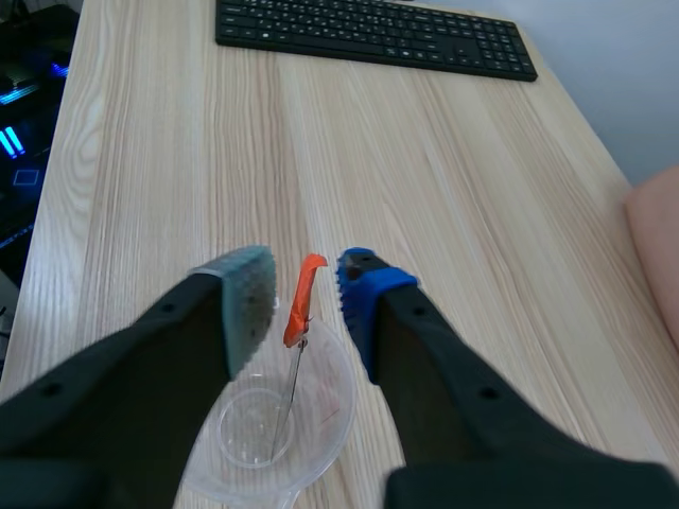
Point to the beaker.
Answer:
[271, 435]

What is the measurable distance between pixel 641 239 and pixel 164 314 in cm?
46.7

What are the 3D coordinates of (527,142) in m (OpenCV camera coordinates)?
(0.212, -0.128, 0.482)

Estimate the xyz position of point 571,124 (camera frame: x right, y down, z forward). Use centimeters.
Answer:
(28.6, -16.2, 52.3)

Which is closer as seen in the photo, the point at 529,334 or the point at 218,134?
the point at 529,334

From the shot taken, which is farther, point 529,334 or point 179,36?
point 179,36

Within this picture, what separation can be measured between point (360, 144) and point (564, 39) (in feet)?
1.385

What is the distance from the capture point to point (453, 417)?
2.48 inches

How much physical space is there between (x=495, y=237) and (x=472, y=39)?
320mm

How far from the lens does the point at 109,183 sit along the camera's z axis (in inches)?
13.15

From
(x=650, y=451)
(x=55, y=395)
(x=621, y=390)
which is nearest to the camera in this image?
(x=55, y=395)

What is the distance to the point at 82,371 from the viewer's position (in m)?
0.065

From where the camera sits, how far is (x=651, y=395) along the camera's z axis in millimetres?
337

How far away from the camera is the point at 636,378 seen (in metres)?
0.342

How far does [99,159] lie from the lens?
0.344 meters

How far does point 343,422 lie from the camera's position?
0.633 feet

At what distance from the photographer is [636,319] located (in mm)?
376

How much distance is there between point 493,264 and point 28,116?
79.7cm

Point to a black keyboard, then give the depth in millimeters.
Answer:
(371, 32), 514 millimeters
